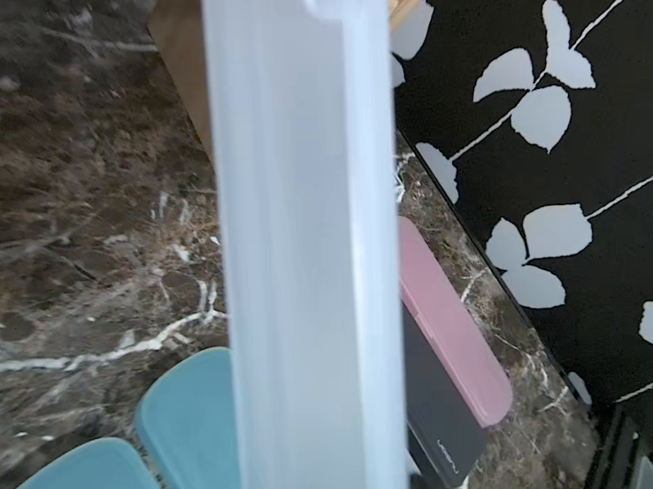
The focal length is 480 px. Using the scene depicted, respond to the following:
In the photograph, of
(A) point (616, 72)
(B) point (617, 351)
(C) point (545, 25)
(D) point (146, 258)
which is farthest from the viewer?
(B) point (617, 351)

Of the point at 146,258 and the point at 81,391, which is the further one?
the point at 146,258

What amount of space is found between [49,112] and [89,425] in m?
0.21

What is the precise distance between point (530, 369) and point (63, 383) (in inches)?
19.41

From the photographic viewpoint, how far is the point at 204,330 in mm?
345

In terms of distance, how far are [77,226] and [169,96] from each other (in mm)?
158

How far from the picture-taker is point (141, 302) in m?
0.33

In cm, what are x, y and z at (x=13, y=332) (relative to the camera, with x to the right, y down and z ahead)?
(-17.4, 4.6, 27.8)

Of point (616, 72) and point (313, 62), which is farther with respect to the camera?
point (616, 72)

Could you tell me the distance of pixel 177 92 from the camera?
0.44 metres

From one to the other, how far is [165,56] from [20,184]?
187 millimetres

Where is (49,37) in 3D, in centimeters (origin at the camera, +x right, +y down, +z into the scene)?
(-21.9, -15.5, 38.6)

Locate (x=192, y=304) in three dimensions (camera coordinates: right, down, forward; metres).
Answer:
(-0.095, 0.040, 0.348)

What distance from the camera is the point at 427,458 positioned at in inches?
14.78

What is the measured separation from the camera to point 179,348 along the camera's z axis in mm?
329

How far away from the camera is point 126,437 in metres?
0.29

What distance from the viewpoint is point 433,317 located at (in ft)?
1.57

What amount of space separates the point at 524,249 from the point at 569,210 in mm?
84

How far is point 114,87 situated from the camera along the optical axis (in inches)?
15.82

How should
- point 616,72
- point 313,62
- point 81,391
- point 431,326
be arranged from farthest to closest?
point 616,72, point 431,326, point 81,391, point 313,62

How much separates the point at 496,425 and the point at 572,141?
364 millimetres

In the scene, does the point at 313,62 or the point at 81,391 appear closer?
the point at 313,62

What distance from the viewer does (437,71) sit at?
0.71 m
